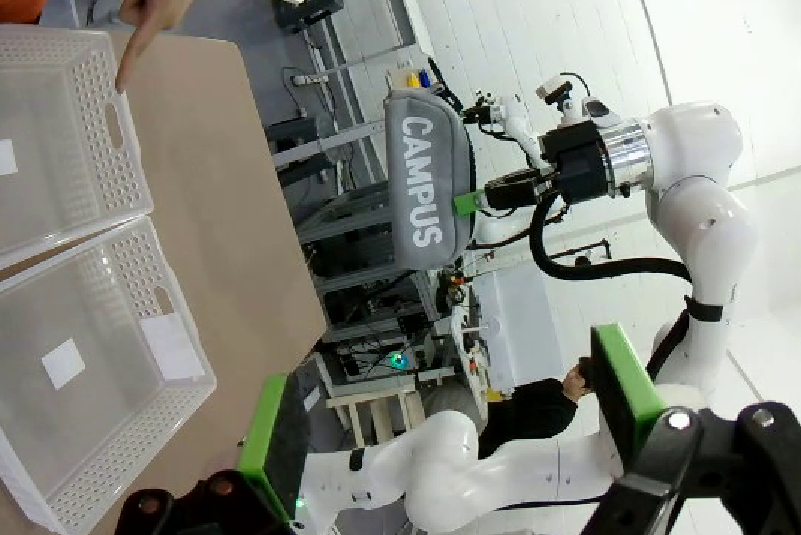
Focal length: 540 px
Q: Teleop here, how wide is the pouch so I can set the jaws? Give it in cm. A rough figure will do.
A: To fit around the pouch, the fingers should spread 10 centimetres.
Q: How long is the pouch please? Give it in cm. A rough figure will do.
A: The longest visible dimension of the pouch is 20 centimetres.
